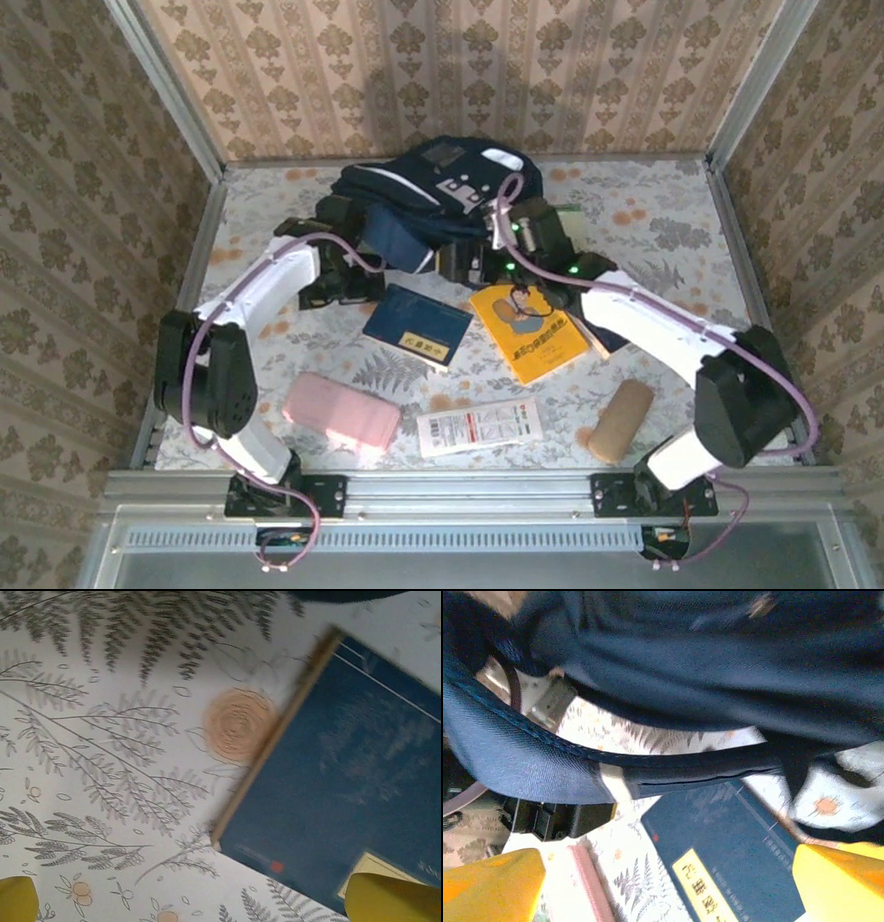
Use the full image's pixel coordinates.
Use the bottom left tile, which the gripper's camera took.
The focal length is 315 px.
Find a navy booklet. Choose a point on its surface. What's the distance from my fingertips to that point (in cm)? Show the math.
Where the fingertips would meet: pixel (192, 889), depth: about 9.4 cm
Navy booklet: pixel (352, 798), depth: about 16.8 cm
Forward = object depth - fingertip depth = 16.8 - 9.4 = 7.4 cm
Right of the fingertips: about 8.8 cm
Down from the fingertips: about -2.1 cm
Distance = sqrt(forward^2 + right^2 + down^2) = sqrt(7.4^2 + 8.8^2 + (-2.1)^2) = 11.7 cm
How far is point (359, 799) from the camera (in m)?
0.169
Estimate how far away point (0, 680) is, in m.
0.163
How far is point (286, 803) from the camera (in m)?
0.169
